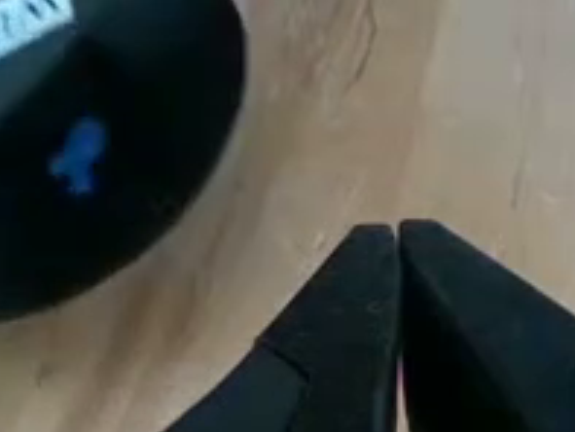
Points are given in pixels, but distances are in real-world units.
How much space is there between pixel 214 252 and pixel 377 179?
3.2 centimetres

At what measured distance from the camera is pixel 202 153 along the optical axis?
13.1 centimetres

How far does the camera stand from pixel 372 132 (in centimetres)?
16.9

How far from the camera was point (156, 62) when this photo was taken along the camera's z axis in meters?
0.131

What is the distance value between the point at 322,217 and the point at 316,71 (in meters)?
0.031

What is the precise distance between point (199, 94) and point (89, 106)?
0.050ft

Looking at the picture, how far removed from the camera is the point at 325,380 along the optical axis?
0.068 meters

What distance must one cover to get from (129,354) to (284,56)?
6.4 centimetres

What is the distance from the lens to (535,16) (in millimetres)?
188

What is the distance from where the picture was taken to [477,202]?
0.537 ft

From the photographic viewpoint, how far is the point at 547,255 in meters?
0.160

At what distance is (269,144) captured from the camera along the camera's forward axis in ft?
0.540

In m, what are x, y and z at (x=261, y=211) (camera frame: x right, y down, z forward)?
(-0.004, -0.001, 0.158)

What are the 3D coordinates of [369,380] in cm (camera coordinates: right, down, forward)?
(0.6, 1.1, 6.8)

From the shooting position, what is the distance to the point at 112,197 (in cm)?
12.8

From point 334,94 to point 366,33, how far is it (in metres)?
0.017

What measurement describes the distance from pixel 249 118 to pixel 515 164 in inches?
1.89

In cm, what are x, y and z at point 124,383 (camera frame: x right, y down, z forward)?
(-2.4, 2.4, 14.1)
